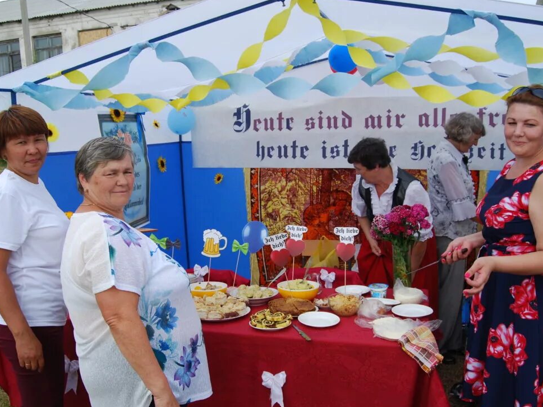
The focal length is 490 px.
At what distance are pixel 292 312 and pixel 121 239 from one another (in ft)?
3.84

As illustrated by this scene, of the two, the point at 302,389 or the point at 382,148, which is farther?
the point at 382,148

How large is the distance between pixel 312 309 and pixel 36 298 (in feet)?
4.11

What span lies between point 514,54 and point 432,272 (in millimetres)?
1774

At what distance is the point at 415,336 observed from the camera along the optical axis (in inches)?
79.1

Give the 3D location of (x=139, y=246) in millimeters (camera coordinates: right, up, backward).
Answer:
(-398, -131, -1467)

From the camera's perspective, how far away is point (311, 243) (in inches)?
178

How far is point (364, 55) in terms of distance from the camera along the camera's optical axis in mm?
2618

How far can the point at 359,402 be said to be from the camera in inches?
81.1

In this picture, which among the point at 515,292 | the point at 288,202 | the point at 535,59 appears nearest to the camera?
the point at 515,292

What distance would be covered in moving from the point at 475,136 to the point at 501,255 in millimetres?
2094

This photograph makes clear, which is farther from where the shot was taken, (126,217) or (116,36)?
(126,217)

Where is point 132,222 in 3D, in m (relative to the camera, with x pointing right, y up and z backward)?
(-1.19, -0.16, -4.12)

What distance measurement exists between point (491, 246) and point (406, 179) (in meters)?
1.44

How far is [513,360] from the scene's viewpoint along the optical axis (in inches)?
71.8

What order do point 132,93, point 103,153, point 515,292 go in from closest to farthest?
point 103,153 → point 515,292 → point 132,93

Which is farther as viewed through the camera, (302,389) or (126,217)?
(126,217)

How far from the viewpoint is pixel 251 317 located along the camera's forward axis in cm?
235

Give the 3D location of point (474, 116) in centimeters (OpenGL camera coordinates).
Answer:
(153, 66, -370)

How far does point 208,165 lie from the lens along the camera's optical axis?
490cm

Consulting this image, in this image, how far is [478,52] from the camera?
2608 millimetres

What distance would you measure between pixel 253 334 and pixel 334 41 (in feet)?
5.06

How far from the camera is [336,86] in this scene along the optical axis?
2.80m
